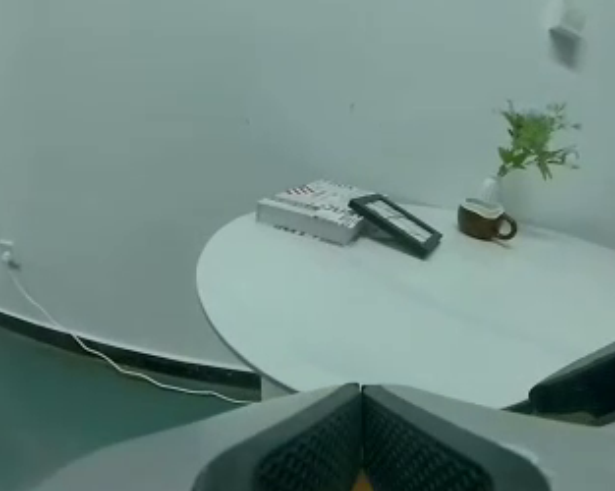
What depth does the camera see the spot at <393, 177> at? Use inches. 28.0 inches
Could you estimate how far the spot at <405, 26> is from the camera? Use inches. 22.4 inches
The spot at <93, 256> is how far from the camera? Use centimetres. 88.3 centimetres
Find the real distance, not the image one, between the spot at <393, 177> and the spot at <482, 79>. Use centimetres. 33.8 centimetres
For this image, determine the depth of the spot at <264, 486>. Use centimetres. 5.6 centimetres
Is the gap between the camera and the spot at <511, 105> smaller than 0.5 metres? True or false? false
